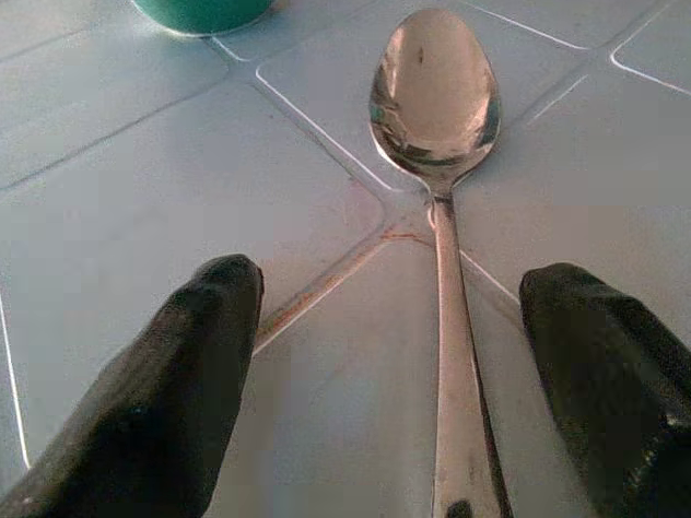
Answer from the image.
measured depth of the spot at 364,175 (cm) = 13.3
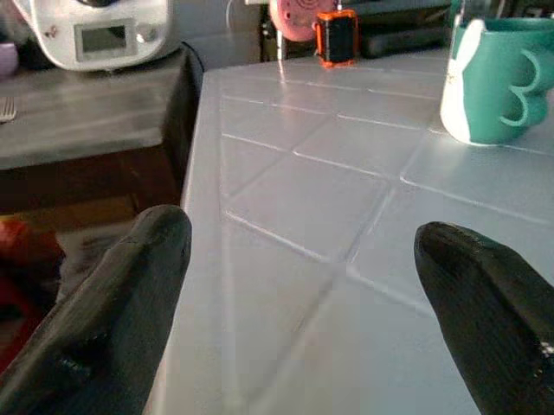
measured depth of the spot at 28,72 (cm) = 85.6
